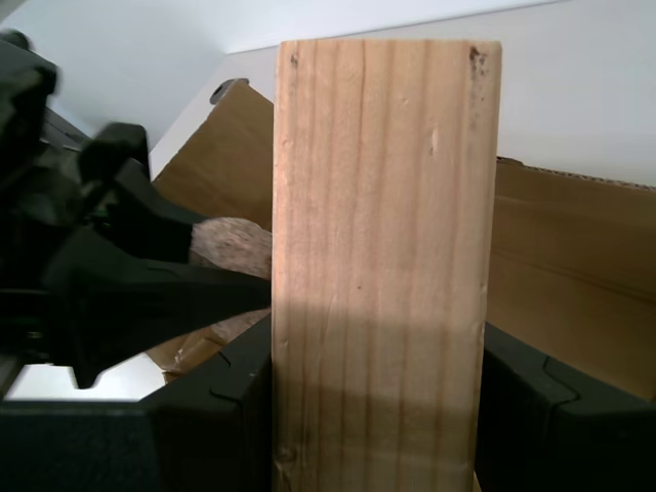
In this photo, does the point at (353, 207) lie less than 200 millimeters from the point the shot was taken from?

Yep

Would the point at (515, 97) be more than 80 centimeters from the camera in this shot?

Nope

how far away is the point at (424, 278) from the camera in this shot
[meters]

About 0.069 meters

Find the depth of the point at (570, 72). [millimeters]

About 338 millimeters

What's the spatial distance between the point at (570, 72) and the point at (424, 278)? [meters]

About 0.361 meters

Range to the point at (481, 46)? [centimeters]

About 6.4 centimeters

